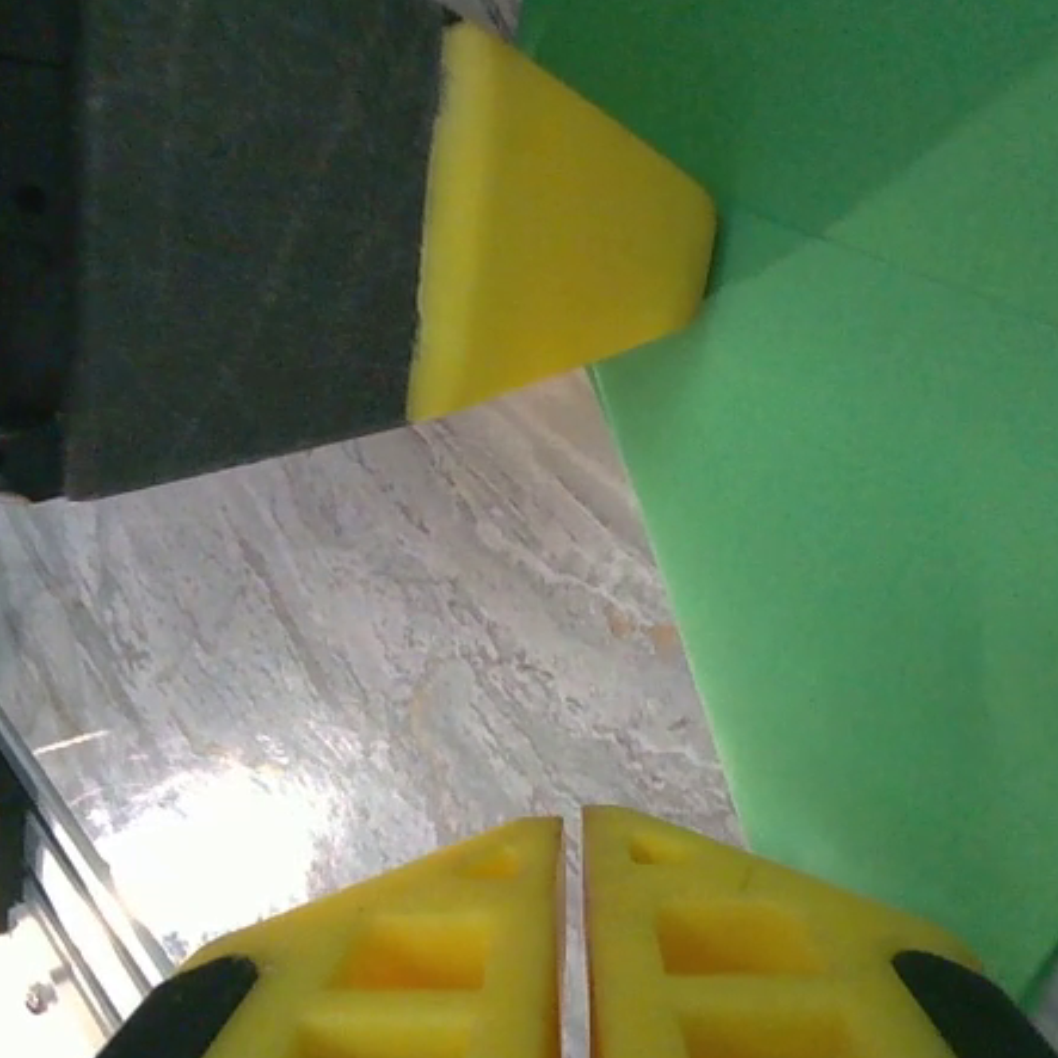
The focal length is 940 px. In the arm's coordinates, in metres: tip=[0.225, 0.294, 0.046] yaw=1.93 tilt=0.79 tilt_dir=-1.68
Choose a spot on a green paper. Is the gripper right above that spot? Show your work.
Green paper: at (977, 550)
Spot straight below the gripper: (739, 763)
Offset right in the image ≈ 0.028 m
Offset up in the image ≈ 0.030 m
Image right, in the arm's axes = (cos(yaw), sin(yaw)) = (cos(1.93), sin(1.93)) = (-0.352, 0.936)
Image up, in the arm's axes = (-sin(yaw), cos(yaw)) = (-0.936, -0.352)
Move = offset right × image right + offset up × image up = 0.028 × (-0.352, 0.936) + 0.030 × (-0.936, -0.352) = (-0.038, 0.016) m
Target = tip + move = (0.225, 0.294) + (-0.038, 0.016) = (0.187, 0.310) m
Length of the move = √((-0.038)² + 0.016²) = 0.041 m
Lined up (within 0.02 m)? 0.041 ≥ 0.02, so no
